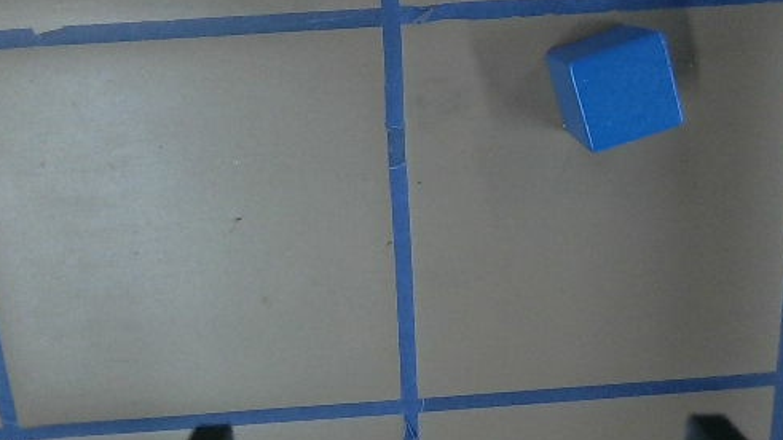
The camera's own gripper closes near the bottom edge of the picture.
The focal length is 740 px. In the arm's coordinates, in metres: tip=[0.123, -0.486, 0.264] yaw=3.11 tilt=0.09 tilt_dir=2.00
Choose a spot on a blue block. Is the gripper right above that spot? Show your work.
Blue block: at (614, 85)
Going straight down, the gripper lands at: (402, 179)
Gap right in the picture ≈ 0.102 m
Gap up in the picture ≈ 0.055 m
Picture right, in the arm's axes = (cos(yaw), sin(yaw)) = (cos(3.11), sin(3.11)) = (-1.000, 0.032)
Picture up, in the arm's axes = (-sin(yaw), cos(yaw)) = (-0.032, -1.000)
Move = gap right × picture right + gap up × picture up = 0.102 × (-1.000, 0.032) + 0.055 × (-0.032, -1.000) = (-0.104, -0.052) m
New position = tip + move = (0.123, -0.486) + (-0.104, -0.052) = (0.019, -0.538) m
Distance to move = √((-0.104)² + (-0.052)²) = 0.116 m
Lined up (within 0.02 m)? 0.116 ≥ 0.02, so no
